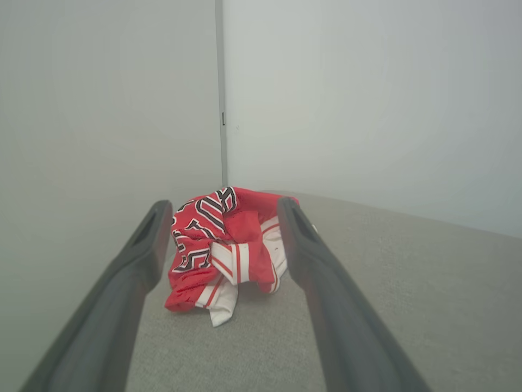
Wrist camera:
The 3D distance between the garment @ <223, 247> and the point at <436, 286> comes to 245 mm.
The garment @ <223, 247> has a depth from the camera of 298 mm.
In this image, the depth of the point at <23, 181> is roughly 322 mm.
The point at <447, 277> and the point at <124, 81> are 548 mm apart.
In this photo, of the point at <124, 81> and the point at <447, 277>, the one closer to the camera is the point at <447, 277>.
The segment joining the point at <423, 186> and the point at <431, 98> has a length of 188 mm.
